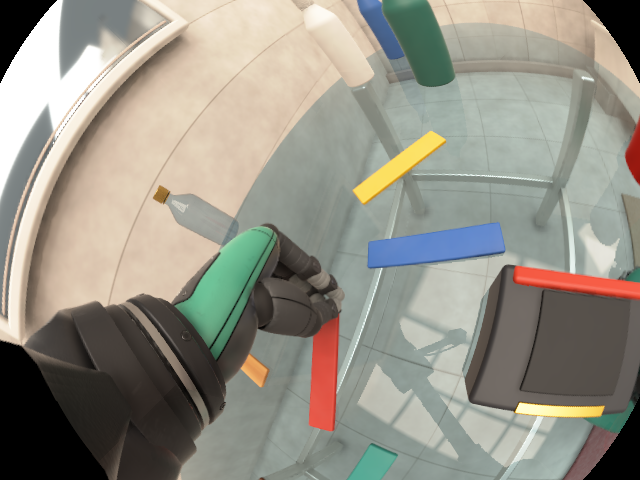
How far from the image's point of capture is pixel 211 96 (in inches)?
20.97

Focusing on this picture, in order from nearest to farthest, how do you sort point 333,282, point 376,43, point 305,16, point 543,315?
point 543,315 < point 333,282 < point 305,16 < point 376,43

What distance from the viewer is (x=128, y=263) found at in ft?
1.384

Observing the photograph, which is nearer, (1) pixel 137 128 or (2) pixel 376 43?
(1) pixel 137 128

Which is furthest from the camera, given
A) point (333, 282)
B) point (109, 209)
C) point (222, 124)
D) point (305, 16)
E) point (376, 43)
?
point (376, 43)

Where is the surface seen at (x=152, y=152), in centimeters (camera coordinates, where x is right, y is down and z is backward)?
(-46.9, -24.5, -43.8)

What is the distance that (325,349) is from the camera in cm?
18.7

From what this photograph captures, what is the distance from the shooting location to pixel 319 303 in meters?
0.151

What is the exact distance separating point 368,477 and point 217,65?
996mm

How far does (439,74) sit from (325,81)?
0.931 metres

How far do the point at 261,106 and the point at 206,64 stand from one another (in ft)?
0.902

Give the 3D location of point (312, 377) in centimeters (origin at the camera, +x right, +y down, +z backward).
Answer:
(-0.7, 13.5, -18.1)

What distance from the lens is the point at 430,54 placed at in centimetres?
19.7

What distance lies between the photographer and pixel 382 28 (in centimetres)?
28.3

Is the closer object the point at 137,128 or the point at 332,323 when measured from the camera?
the point at 332,323

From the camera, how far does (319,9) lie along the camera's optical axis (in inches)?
9.05

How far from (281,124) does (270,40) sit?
1.421 ft

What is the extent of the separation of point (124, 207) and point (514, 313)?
28.17 inches

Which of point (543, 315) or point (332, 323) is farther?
point (332, 323)

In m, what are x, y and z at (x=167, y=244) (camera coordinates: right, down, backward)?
(-0.441, 0.013, -0.513)

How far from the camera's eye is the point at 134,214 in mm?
427

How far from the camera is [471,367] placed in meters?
0.103

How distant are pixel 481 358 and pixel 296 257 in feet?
0.452
